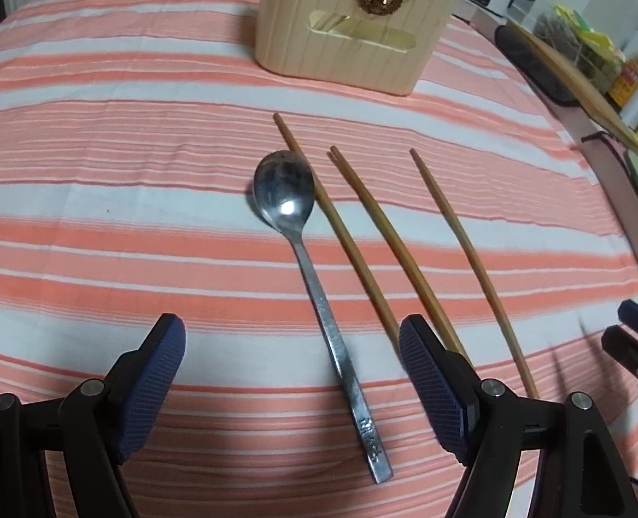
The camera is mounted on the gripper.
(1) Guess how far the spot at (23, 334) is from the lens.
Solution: 114 millimeters.
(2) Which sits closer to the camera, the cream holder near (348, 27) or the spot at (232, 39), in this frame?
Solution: The cream holder near (348, 27).
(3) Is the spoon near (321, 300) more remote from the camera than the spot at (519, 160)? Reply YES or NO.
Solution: NO.
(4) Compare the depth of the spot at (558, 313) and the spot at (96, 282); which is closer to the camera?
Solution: The spot at (96, 282).
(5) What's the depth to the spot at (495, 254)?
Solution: 226 millimeters.
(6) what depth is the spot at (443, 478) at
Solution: 139 millimeters.
